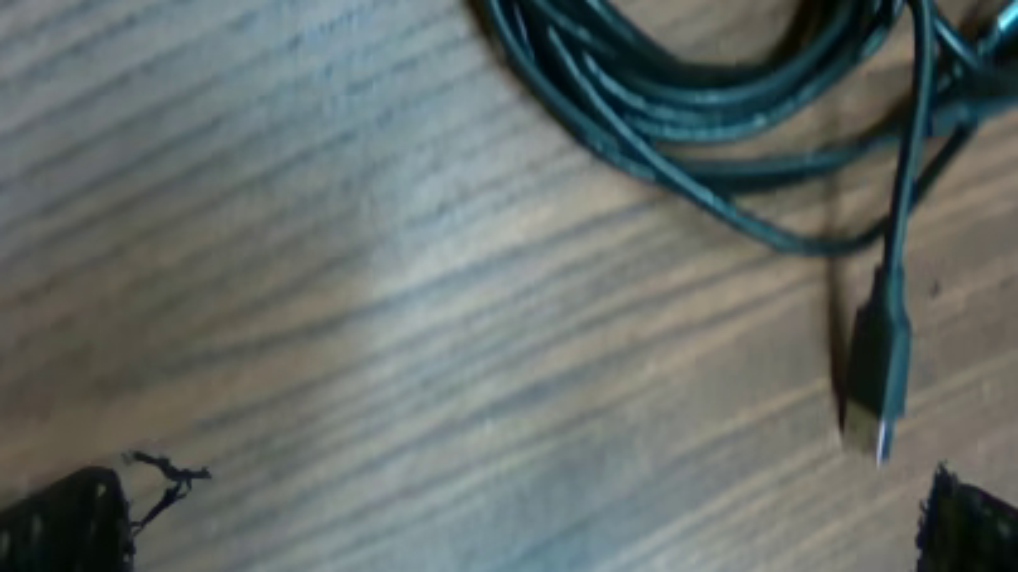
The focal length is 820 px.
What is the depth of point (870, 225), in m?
0.212
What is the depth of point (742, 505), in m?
0.202
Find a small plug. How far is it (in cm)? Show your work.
Pixel: (878, 351)
Endpoints: (868, 451), (889, 265)
Size in the image = √((889 - 868)² + (451 - 265)²) = 187 px
True size ≈ 4.8 cm
Distance = focal length × true size / size in the image = 820 × 4.8 / 187 = 21.0 cm
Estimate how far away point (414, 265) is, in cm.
17.7
